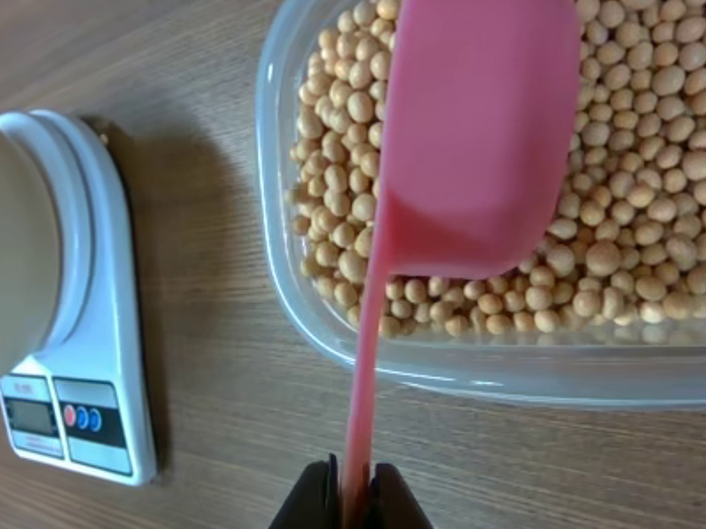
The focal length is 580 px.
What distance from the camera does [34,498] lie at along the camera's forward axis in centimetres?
41.0

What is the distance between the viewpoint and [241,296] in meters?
0.28

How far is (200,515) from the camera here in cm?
30.3

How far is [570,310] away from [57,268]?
10.10 inches

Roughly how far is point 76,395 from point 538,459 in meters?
0.26

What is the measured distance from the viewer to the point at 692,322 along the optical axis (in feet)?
0.44

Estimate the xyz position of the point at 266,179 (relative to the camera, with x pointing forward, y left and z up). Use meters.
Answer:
(0.169, 0.025, 0.025)

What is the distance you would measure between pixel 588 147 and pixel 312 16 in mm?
82

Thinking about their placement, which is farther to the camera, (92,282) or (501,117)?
(92,282)

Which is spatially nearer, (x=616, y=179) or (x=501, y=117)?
(x=501, y=117)

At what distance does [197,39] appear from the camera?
11.51 inches

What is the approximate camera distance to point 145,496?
331 mm

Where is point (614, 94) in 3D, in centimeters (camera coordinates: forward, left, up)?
(14.4, -6.6, 4.3)

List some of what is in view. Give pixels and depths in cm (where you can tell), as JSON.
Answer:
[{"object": "clear plastic tub", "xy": [570, 374]}, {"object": "white scale", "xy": [84, 388], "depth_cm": 32.6}, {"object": "pink scoop", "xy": [475, 122], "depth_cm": 10.4}]

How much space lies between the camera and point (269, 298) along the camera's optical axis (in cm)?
26.9

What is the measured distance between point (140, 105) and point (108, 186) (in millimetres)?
49

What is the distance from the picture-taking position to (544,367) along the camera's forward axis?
12.6 centimetres
